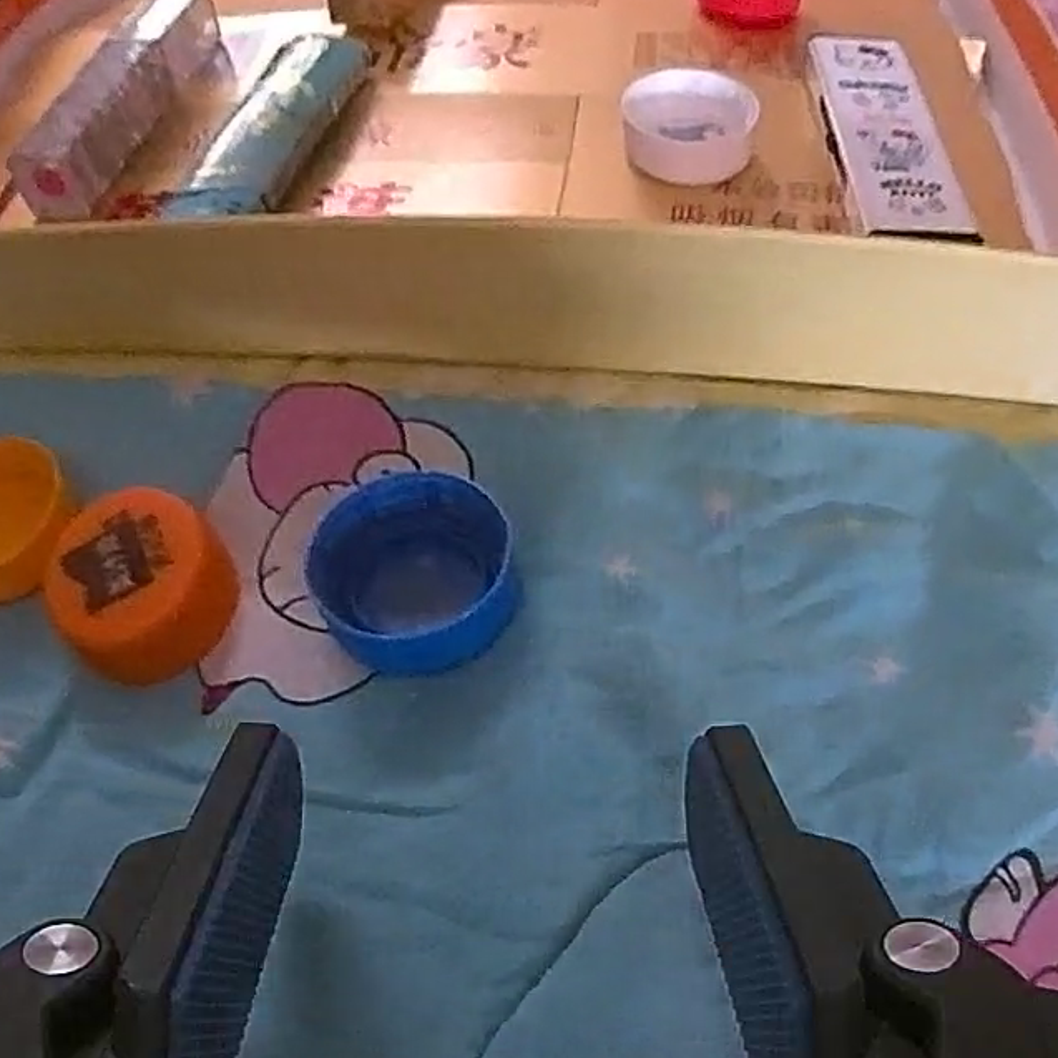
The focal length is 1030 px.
right or left: where does the blue cap at [416, 573] have to go to get to the cartoon-print cloth at [935, 610]?
right

Is the blue cap at [416, 573] more than 48 millimetres wide? (Y/N)
N

